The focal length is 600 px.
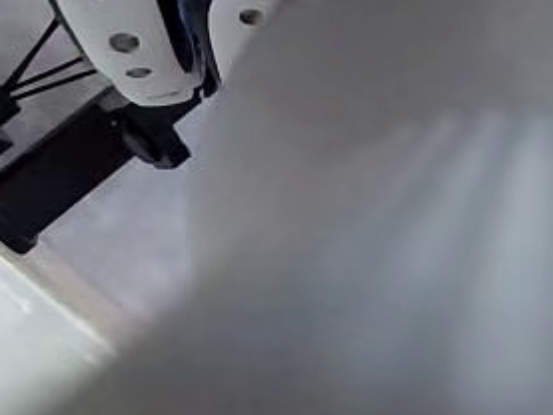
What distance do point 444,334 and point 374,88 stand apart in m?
0.033

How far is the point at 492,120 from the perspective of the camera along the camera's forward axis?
0.071 meters

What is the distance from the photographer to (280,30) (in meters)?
0.092

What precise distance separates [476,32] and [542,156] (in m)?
0.018

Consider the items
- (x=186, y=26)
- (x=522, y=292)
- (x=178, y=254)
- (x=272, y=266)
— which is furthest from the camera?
(x=178, y=254)

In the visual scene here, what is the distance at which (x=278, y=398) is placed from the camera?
85mm

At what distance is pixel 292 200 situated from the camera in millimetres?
91

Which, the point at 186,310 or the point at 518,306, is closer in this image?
the point at 518,306

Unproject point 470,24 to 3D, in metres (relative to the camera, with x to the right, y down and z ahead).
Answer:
(0.025, -0.023, 0.072)

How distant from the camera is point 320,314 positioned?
0.079 metres

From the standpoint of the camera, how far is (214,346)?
107 millimetres

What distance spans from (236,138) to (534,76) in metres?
0.052

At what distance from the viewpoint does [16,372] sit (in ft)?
1.134

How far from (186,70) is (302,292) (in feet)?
0.196

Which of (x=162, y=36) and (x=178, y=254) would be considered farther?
(x=178, y=254)

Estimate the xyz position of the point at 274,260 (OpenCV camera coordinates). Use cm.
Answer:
(0.0, 0.7, 8.6)

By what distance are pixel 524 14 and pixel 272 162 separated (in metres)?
0.044

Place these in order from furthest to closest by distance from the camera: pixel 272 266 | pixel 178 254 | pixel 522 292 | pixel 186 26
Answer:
pixel 178 254, pixel 186 26, pixel 272 266, pixel 522 292

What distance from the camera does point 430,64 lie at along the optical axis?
2.94 inches

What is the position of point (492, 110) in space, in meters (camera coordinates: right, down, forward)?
(0.027, -0.012, 0.072)

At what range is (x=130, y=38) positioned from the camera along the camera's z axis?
4.50 inches

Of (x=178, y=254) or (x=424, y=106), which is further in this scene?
(x=178, y=254)

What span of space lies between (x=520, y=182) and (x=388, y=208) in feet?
0.052
